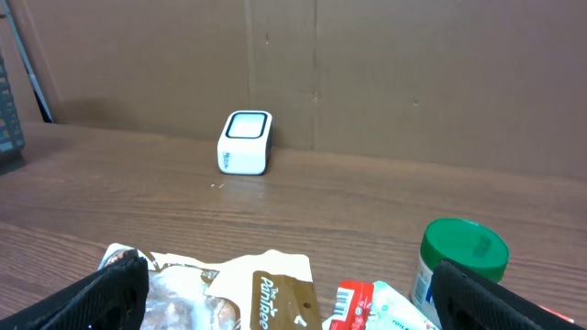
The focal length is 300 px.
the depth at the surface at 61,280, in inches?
It's about 13.0 inches away.

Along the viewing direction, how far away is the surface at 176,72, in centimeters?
I'd say 69.2 centimeters.

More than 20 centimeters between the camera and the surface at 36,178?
Yes.

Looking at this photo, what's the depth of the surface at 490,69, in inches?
The camera is 19.2 inches from the surface at 490,69.

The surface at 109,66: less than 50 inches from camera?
Yes.

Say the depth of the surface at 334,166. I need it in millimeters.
The surface at 334,166 sits about 578 millimeters away.

